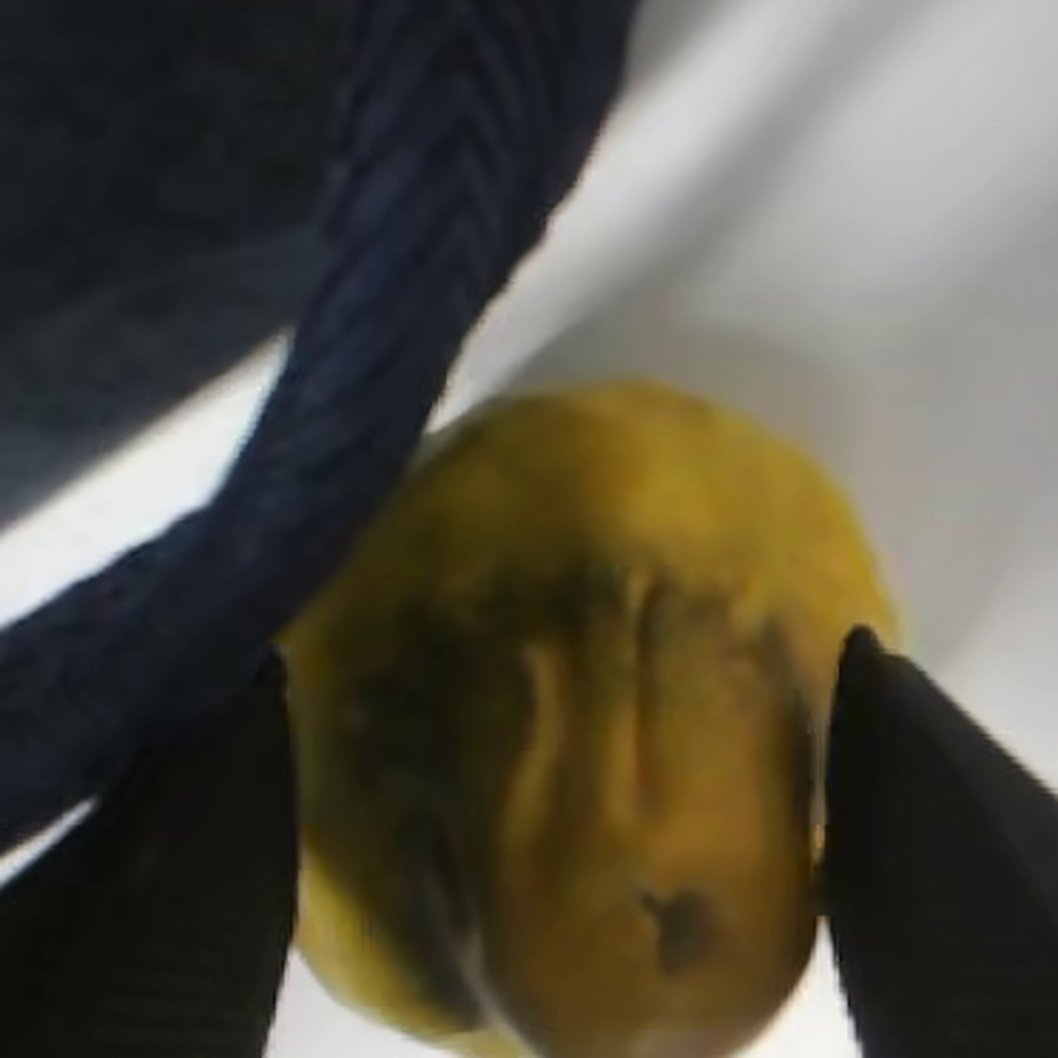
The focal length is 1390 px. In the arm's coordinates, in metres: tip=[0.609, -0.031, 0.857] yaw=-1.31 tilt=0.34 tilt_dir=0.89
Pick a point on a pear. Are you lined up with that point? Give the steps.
Pear: at (567, 738)
Spot straight below the gripper: (556, 747)
Gap right in the image ≈ 0.002 m
Gap up in the image ≈ 0.005 m
Image right, in the arm's axes = (cos(yaw), sin(yaw)) = (cos(-1.31), sin(-1.31)) = (0.258, -0.966)
Image up, in the arm's axes = (-sin(yaw), cos(yaw)) = (0.966, 0.258)
Move = gap right × image right + gap up × image up = 0.002 × (0.258, -0.966) + 0.005 × (0.966, 0.258) = (0.005, -0.001) m
New position = tip + move = (0.609, -0.031) + (0.005, -0.001) = (0.614, -0.032) m
Distance to move = √(0.005² + (-0.001)²) = 0.005 m
Lined up (within 0.02 m)? 0.005 < 0.02, so yes
